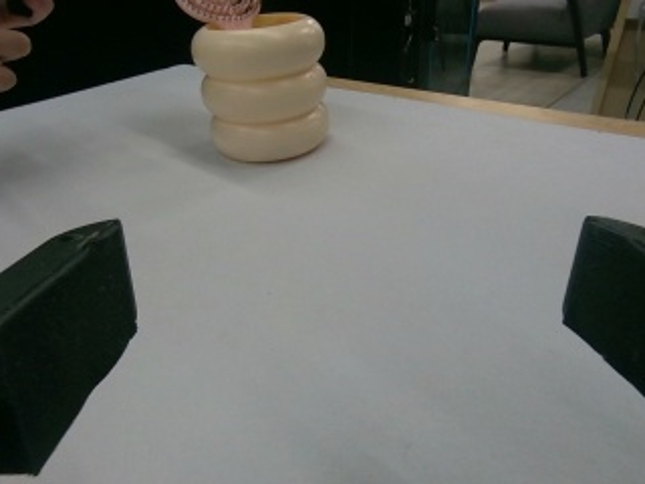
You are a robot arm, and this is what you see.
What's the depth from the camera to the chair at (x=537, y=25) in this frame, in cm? 295.4
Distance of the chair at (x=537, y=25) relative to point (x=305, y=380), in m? 3.485
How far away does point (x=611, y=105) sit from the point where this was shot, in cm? 134.2
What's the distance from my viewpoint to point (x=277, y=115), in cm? 33.4
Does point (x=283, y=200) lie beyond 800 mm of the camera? no
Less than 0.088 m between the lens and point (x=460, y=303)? no
